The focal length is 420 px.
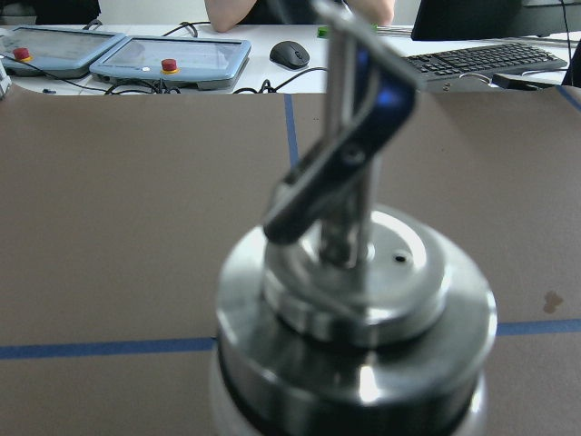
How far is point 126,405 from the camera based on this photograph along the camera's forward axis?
0.251 m

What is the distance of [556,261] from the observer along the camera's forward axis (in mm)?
354

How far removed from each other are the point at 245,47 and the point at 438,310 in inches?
35.47

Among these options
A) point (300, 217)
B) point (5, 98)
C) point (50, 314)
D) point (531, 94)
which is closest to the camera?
point (300, 217)

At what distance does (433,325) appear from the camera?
0.153 metres

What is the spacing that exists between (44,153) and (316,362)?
0.440 metres

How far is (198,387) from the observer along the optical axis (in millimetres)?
261

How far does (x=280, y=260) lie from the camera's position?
160 mm

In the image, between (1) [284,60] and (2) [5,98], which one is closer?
(2) [5,98]

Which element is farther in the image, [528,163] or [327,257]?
[528,163]

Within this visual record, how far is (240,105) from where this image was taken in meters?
0.564

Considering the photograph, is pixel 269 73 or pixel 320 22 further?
pixel 320 22

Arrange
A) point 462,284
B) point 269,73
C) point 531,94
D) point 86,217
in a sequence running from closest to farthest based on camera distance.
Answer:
point 462,284
point 86,217
point 531,94
point 269,73

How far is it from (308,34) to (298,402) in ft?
3.656

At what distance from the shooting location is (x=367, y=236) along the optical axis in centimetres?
15.2

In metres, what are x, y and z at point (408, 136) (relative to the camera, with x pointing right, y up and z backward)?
(0.141, 0.097, -0.510)

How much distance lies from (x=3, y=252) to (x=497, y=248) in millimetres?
417

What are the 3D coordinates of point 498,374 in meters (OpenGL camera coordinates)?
(0.135, -0.103, -0.273)

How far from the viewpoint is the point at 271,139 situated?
1.628 feet

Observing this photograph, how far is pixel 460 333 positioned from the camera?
152 mm

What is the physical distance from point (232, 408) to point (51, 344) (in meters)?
0.182

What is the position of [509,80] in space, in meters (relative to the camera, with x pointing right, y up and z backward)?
(0.409, 0.256, -0.786)

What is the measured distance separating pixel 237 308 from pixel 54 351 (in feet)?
0.612
